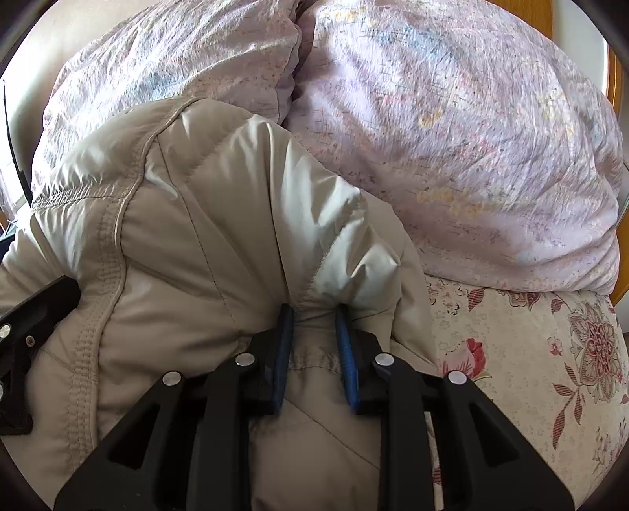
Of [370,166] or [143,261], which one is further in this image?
[370,166]

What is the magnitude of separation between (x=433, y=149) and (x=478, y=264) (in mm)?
108

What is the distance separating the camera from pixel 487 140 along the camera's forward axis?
0.459 feet

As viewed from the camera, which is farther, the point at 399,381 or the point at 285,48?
the point at 285,48

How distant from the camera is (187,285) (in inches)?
3.50

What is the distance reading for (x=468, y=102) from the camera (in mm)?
130

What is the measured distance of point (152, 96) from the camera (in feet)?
0.539

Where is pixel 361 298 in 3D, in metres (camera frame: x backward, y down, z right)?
(-0.102, 0.019, 0.021)

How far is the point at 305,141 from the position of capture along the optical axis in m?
0.193

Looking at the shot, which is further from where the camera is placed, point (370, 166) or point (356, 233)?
point (370, 166)

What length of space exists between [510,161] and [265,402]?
227 millimetres

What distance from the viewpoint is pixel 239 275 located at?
3.94 inches

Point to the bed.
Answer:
[531,354]

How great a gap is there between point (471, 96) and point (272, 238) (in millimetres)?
183

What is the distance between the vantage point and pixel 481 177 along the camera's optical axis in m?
0.159

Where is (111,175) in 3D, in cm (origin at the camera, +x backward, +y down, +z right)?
(-7.8, -3.7, -9.3)

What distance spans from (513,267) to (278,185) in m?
0.222

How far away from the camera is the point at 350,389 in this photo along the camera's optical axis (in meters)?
0.070
